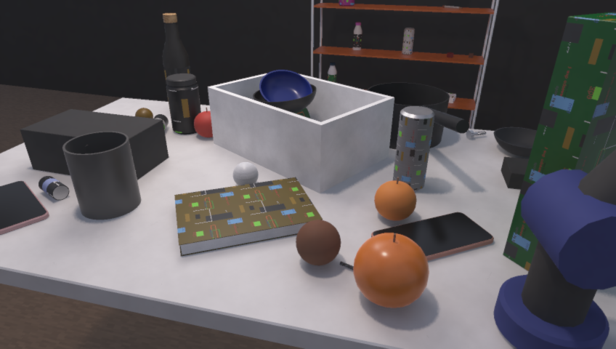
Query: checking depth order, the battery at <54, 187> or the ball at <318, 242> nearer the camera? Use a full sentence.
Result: The battery at <54, 187> and the ball at <318, 242> differ in depth, and the closer of them is the ball.
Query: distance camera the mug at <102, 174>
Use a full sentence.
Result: The mug at <102, 174> appears at a camera distance of 58.8 cm.
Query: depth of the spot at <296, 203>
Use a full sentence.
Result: The estimated depth of the spot at <296, 203> from the camera is 62.5 cm.
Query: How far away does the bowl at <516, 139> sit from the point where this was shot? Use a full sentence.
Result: As far as I can tell, the bowl at <516, 139> is 87.7 cm from the camera.
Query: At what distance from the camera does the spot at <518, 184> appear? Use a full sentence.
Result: The spot at <518, 184> lies at roughly 70.2 cm from the camera.
